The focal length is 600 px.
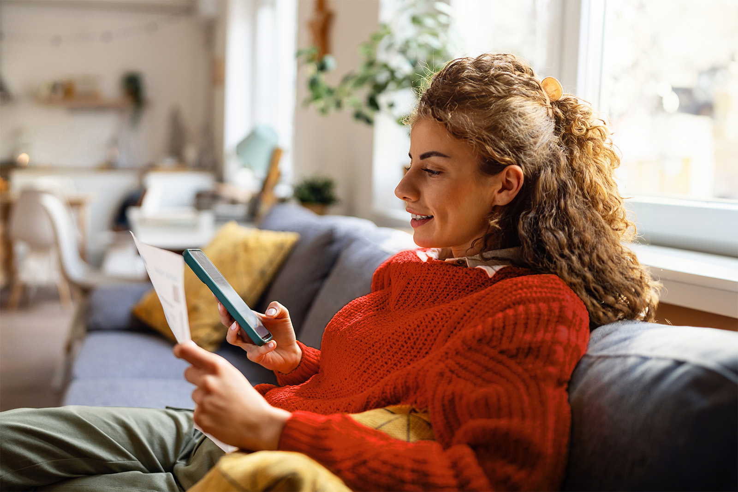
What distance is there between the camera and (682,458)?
0.58 meters

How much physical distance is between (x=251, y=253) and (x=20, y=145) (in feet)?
20.0

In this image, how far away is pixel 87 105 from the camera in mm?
6934

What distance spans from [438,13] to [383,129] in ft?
1.67

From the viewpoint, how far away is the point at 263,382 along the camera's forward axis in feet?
5.44

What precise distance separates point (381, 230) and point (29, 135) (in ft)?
21.5

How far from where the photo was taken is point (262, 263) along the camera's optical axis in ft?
6.67

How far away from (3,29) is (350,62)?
5.77 metres

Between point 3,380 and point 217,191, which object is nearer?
point 3,380

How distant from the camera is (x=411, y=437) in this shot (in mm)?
727

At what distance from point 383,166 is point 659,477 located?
2.07 m

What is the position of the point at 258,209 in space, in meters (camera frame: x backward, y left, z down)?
(-3.40, 0.63, -0.21)

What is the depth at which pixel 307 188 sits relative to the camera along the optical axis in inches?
111

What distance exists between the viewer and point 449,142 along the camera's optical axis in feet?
2.93

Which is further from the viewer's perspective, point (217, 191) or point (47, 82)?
point (47, 82)

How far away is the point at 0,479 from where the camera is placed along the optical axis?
2.98 ft

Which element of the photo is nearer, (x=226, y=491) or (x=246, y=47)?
(x=226, y=491)

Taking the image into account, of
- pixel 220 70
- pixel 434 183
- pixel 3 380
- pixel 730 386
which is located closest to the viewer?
pixel 730 386

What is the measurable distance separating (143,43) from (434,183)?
7.18m

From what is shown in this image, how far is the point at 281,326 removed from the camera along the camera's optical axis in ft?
3.41

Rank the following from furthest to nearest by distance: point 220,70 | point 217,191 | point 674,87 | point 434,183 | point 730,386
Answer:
point 220,70 → point 217,191 → point 674,87 → point 434,183 → point 730,386

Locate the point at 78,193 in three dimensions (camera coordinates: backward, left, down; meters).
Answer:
(-5.57, 2.69, -0.49)

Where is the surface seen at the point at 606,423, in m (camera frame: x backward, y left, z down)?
(-0.65, -0.26, 0.19)
